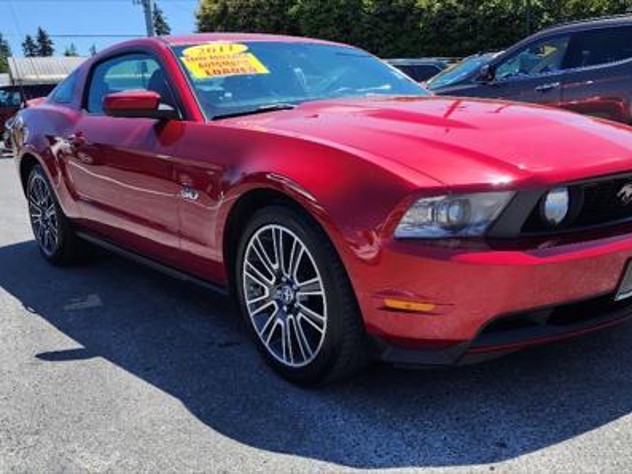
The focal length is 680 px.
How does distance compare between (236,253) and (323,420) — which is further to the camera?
(236,253)

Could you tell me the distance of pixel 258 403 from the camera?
2622 millimetres

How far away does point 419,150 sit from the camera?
2.31 meters

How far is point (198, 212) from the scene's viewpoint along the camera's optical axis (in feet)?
9.87

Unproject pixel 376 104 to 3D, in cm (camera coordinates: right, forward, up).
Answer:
(28, 319, 62)

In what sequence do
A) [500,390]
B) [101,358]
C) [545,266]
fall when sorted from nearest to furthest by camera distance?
[545,266] < [500,390] < [101,358]

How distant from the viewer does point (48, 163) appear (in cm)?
462

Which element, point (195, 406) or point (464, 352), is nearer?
point (464, 352)

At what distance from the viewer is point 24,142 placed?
4.97 metres

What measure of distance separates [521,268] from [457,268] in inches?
7.8

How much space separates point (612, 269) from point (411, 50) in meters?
19.9

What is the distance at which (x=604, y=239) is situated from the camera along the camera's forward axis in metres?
2.24

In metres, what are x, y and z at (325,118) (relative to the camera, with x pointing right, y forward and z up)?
(0.04, 2.85, 0.49)

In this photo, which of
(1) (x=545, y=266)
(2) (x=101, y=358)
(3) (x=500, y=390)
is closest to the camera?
(1) (x=545, y=266)

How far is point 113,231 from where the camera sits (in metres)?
3.95

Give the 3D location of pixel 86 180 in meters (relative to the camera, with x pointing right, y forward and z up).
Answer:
(-1.32, 4.09, 0.33)

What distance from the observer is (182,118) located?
3210mm

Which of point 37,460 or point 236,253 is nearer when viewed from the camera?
point 37,460

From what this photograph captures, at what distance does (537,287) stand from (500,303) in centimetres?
13

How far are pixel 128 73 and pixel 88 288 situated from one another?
134cm

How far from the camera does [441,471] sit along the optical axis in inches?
81.9

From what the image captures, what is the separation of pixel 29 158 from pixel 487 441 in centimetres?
404

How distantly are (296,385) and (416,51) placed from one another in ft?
64.5
